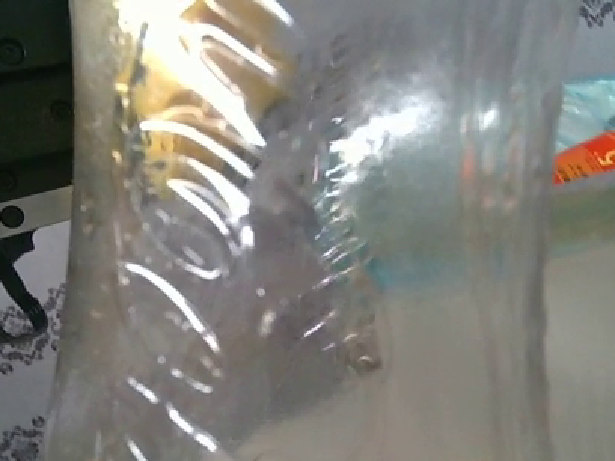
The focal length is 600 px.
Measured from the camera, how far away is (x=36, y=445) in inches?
25.46

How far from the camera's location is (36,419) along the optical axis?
64.0 centimetres

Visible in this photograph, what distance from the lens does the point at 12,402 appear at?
2.048 feet

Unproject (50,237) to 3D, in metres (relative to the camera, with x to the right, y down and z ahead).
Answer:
(-0.266, 0.007, 0.600)

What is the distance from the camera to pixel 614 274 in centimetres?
30.6

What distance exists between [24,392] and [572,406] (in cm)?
55.1

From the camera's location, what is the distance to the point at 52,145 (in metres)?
0.15

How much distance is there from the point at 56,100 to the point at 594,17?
2.138 feet

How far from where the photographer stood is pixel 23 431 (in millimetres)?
637

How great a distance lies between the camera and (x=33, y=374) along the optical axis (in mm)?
627

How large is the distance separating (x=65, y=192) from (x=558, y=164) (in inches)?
15.68

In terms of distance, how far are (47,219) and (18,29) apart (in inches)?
1.85

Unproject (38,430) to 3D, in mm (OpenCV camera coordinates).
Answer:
(-308, 228, 643)

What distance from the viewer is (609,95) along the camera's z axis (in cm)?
47.5

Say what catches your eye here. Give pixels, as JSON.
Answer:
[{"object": "clear bottle", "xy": [305, 293]}]
